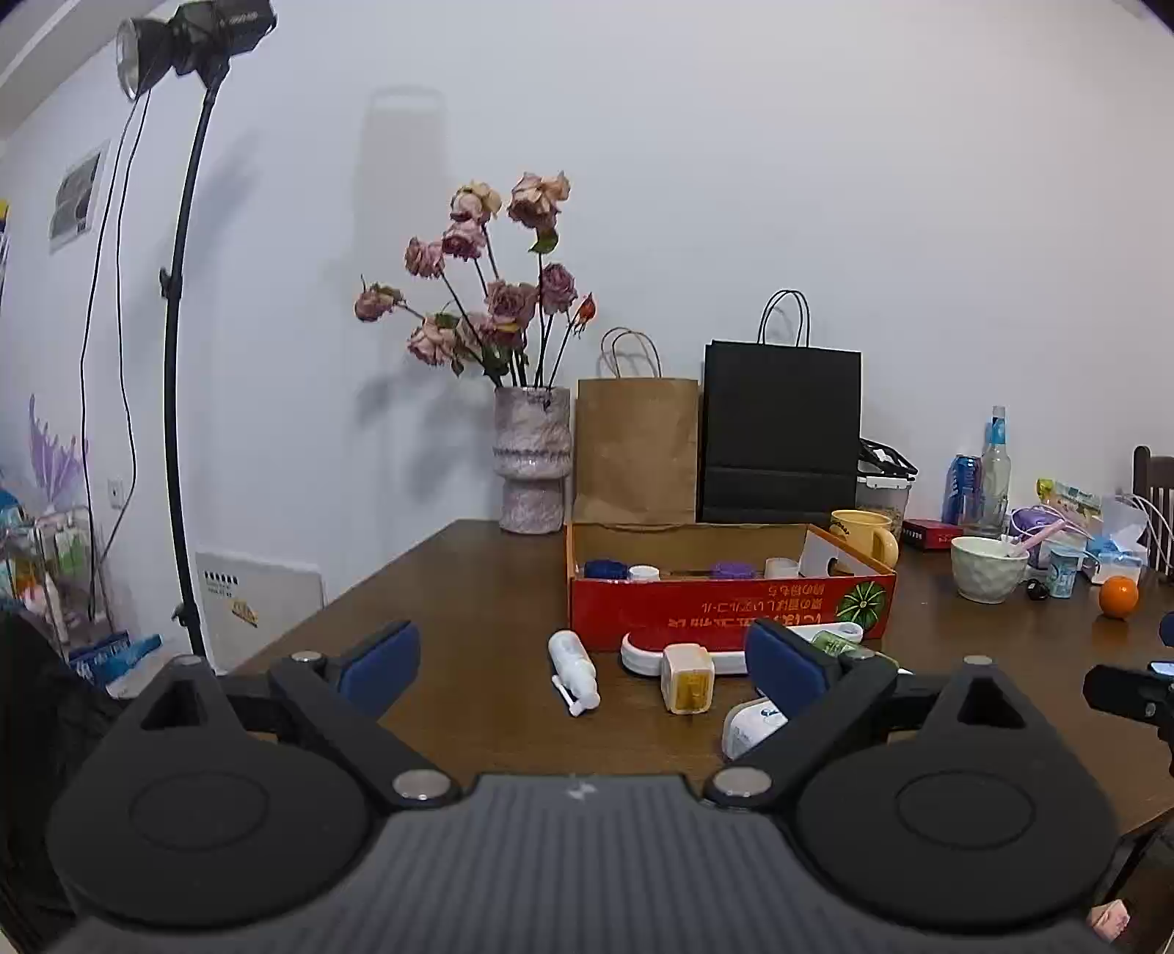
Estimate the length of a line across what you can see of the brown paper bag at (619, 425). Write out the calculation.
Actual size ≈ 20.9 cm
Edges: (575, 424), (698, 427)
Apparent size = sqrt((698 - 575)^2 + (427 - 424)^2) = 123 px
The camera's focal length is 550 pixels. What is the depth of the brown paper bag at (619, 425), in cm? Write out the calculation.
Depth = focal length * actual size / apparent size = 550 * 20.9 / 123 = 93.5 cm
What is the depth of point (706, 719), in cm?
37.1
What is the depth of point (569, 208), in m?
0.904
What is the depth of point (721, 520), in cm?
84.5
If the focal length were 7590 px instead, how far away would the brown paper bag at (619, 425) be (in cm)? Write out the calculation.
Depth = focal length * actual size / apparent size = 7590 * 20.9 / 123 = 1289.7 cm
